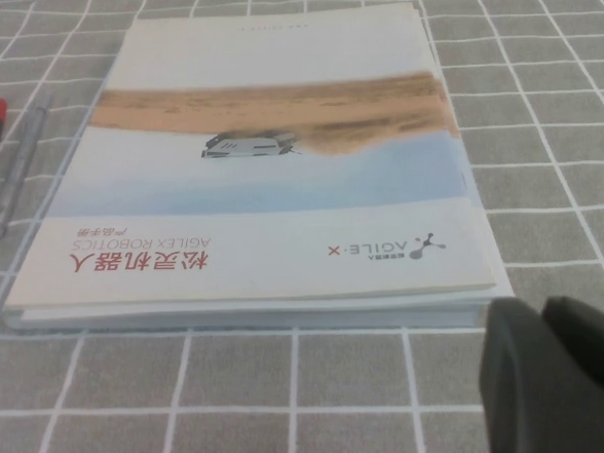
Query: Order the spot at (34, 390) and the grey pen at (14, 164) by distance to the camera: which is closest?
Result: the spot at (34, 390)
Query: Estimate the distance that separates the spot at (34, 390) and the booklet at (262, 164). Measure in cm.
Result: 15.9 centimeters
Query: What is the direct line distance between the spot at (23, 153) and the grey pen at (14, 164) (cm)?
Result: 1.2 centimeters
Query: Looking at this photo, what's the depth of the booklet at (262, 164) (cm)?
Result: 34.0 centimeters
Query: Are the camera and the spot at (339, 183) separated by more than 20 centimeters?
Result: yep
